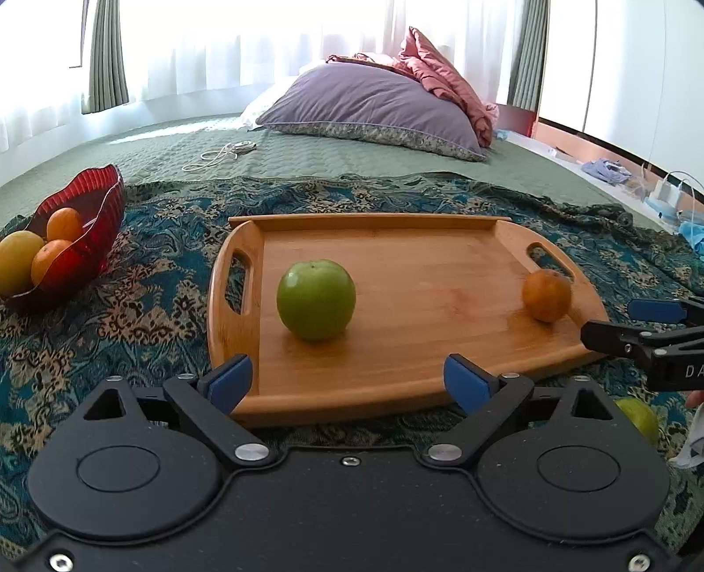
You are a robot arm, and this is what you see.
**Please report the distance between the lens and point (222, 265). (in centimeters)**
About 24.7 centimeters

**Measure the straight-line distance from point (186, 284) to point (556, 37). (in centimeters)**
About 186.1 centimeters

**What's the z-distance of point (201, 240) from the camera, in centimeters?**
About 34.9 centimeters

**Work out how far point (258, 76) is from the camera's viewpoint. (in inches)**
About 49.4 inches

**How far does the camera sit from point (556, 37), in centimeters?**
About 103.2 centimeters

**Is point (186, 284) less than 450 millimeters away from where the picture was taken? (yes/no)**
Yes

